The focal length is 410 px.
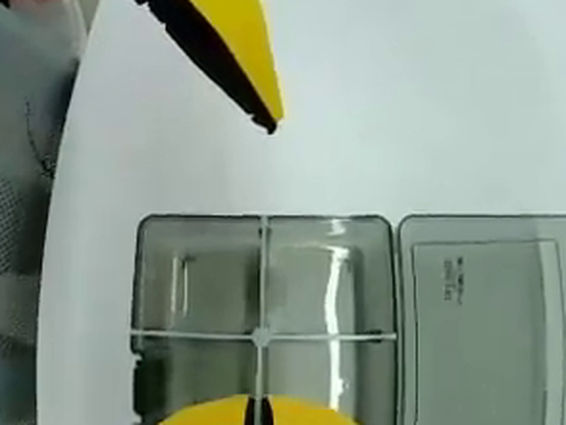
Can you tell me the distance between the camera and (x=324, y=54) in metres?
0.27

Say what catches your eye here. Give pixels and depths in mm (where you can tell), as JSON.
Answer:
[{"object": "clear plastic box", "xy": [264, 325]}, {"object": "thin clear divider", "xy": [247, 374]}, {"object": "big white round table", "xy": [463, 37], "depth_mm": 278}, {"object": "box lid", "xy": [491, 345], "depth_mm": 197}]

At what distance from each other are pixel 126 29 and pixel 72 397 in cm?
26.3

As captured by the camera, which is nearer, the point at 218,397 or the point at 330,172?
the point at 218,397

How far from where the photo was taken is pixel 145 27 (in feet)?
0.90

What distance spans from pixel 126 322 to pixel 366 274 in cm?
13.5

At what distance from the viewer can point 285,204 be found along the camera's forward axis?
0.23 meters

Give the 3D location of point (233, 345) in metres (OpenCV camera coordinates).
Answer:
(-0.025, 0.071, 0.207)

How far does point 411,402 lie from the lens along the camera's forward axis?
179 mm

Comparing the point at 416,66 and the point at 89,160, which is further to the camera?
the point at 416,66

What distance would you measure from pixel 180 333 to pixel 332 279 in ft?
0.29

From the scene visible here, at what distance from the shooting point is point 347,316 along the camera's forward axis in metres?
0.21

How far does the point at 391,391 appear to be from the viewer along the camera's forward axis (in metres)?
0.17

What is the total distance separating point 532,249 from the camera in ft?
0.66

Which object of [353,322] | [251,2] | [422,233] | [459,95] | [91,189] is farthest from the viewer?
[459,95]

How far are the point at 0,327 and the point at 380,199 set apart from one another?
25.4 cm

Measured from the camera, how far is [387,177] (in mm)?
239

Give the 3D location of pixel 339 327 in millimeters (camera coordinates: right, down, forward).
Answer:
(31, 62, 211)
